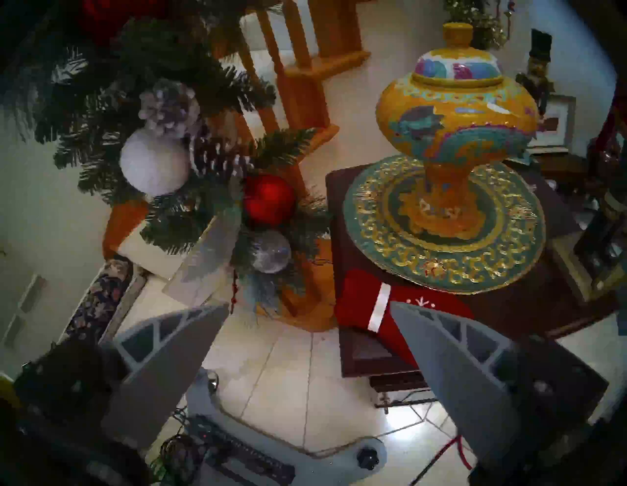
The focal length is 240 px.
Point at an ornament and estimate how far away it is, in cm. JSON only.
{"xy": [153, 162], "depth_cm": 20.1}
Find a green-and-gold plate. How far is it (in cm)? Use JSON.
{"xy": [484, 264], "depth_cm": 23.6}
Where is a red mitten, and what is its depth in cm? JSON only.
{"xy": [362, 308], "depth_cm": 22.0}
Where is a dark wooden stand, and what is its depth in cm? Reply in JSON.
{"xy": [538, 304], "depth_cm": 19.7}
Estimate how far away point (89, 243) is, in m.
1.228
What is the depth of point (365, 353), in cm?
21.9
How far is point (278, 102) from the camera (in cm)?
73.1
